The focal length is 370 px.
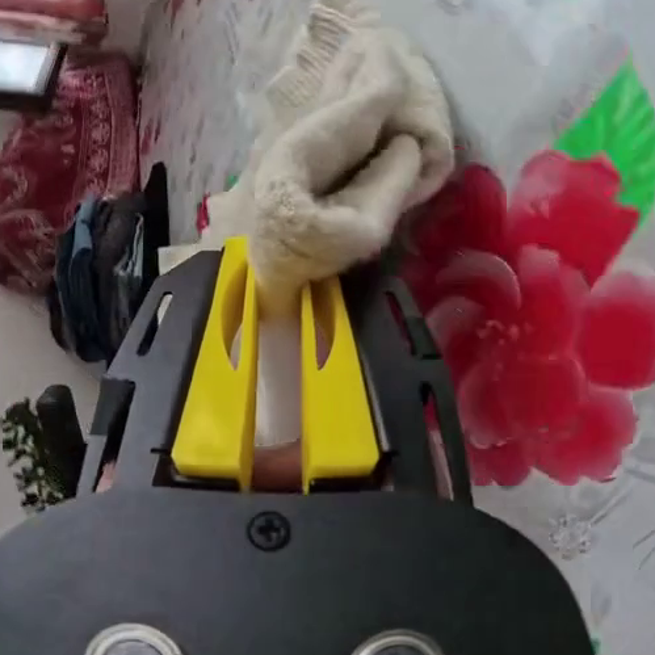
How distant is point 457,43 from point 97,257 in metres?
0.693

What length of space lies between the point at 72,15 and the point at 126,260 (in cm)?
121.7

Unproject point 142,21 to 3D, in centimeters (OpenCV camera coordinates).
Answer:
(-77.5, -133.0, 109.8)

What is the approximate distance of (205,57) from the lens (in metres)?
0.592

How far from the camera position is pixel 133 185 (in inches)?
43.81

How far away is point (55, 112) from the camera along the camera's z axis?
1033 millimetres

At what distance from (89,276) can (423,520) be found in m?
0.746

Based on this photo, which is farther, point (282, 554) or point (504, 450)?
point (504, 450)

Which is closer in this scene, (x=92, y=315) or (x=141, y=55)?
(x=92, y=315)

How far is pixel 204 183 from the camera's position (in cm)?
59.6

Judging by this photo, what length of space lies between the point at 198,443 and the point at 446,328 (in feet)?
0.677

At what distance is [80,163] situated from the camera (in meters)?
1.052

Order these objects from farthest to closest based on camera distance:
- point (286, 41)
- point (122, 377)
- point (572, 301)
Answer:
point (286, 41) → point (572, 301) → point (122, 377)

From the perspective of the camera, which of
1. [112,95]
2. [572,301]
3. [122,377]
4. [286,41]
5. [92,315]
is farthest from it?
[112,95]

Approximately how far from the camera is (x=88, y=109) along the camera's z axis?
1.092 m

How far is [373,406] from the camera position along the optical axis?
77 millimetres

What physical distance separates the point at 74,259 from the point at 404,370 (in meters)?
0.711

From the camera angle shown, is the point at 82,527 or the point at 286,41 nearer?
the point at 82,527

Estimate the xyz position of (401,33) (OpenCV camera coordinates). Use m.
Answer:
(0.071, -0.224, 0.230)

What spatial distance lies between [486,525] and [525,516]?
0.188 meters

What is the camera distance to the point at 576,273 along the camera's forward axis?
6.91 inches

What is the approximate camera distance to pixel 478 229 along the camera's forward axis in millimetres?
219

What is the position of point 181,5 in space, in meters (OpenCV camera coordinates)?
(-0.401, -0.950, 0.756)
